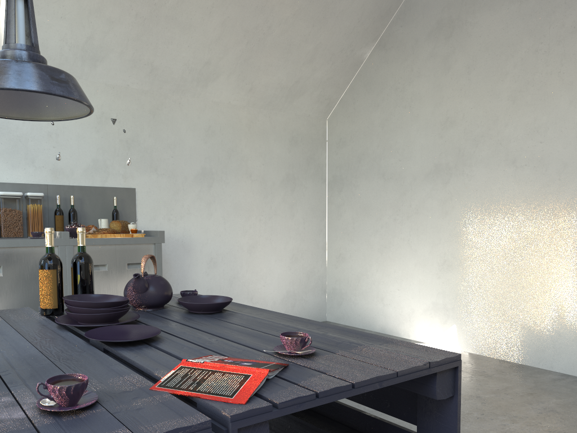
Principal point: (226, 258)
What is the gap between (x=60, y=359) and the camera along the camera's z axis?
1.31m

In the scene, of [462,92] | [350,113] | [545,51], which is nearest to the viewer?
[545,51]

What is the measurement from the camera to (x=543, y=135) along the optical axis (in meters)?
3.83

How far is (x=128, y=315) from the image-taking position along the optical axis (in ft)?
6.07

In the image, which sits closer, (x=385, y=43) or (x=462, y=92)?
(x=462, y=92)

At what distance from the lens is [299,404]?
1021 mm

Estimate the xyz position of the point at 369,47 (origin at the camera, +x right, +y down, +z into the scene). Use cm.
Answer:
(150, -218, 510)

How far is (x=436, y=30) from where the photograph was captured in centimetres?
453

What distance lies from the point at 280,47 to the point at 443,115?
162 centimetres

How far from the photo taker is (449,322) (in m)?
4.56

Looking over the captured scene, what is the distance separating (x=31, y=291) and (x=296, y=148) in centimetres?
329

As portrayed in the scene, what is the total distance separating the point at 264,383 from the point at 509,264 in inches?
147

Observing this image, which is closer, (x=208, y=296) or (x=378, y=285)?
(x=208, y=296)

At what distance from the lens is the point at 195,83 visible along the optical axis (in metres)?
4.60

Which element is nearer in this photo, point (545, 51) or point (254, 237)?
point (545, 51)

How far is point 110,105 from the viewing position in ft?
14.0

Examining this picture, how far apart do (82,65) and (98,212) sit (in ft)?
3.96

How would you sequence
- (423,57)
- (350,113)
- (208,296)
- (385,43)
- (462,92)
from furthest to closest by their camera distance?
(350,113) > (385,43) > (423,57) > (462,92) > (208,296)

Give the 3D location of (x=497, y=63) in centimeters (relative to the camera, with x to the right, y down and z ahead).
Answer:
(226, -161, 409)

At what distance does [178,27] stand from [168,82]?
0.51 meters

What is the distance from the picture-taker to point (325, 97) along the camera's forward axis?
542cm

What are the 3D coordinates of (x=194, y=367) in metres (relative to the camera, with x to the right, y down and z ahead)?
(-0.08, 0.26, 1.16)

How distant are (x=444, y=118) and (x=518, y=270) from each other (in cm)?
151
